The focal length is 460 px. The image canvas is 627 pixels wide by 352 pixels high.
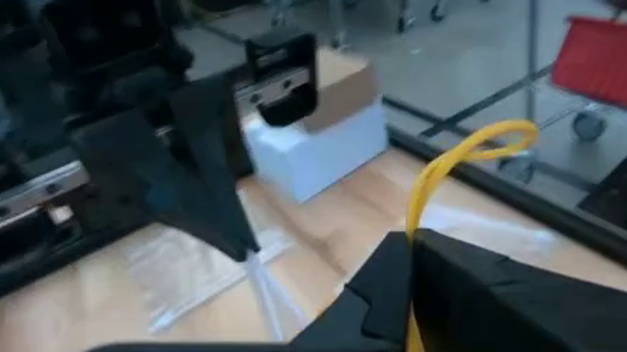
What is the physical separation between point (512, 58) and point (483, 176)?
2408mm

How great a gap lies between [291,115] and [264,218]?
30.3cm

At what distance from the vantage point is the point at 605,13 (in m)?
1.290

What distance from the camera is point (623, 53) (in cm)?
114.5

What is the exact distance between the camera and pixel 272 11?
4653 millimetres

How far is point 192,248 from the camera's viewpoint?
0.543 m

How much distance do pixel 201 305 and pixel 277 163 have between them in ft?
0.595

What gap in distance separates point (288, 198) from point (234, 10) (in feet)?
15.792

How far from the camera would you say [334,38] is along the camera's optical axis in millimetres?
3418

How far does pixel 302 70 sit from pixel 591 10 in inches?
57.99

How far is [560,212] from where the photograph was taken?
42.6cm

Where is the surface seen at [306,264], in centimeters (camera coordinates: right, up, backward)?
(-0.6, -9.1, -47.6)

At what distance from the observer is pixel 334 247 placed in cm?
48.8

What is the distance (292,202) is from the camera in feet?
1.877

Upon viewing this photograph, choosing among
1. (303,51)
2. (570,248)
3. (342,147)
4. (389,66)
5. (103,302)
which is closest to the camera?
(303,51)

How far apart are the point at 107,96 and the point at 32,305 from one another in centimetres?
41.9

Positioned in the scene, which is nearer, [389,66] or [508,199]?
[508,199]

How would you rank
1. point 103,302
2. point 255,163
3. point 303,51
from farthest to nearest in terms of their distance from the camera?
point 255,163
point 103,302
point 303,51

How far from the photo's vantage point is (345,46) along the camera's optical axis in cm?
334.4

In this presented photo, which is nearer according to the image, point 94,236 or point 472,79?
point 94,236

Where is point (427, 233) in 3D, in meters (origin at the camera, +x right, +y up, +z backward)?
(0.025, -0.013, -0.098)

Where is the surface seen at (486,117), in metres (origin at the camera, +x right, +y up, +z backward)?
(0.814, 0.278, -2.068)

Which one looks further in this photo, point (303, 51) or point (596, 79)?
point (596, 79)
